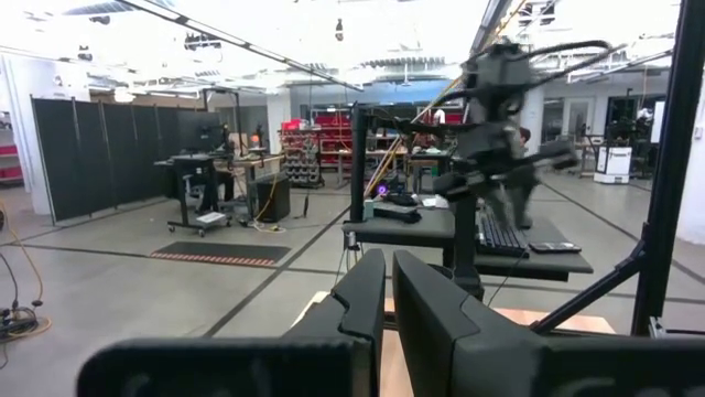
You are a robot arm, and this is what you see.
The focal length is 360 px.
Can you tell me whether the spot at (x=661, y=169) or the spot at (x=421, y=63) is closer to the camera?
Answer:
the spot at (x=661, y=169)
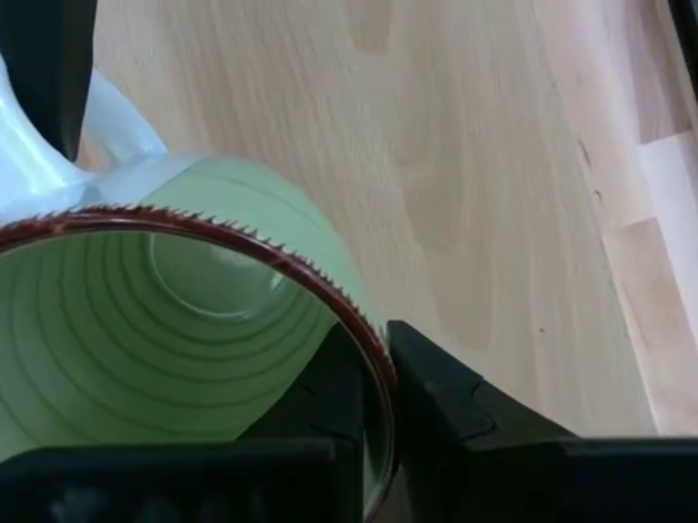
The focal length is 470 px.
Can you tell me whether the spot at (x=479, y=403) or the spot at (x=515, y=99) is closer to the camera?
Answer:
the spot at (x=479, y=403)
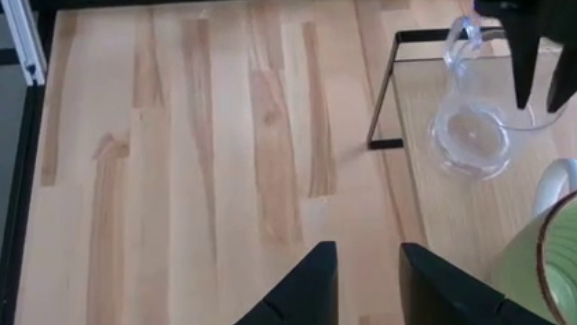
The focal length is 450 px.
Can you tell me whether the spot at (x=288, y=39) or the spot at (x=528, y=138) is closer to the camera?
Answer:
the spot at (x=528, y=138)
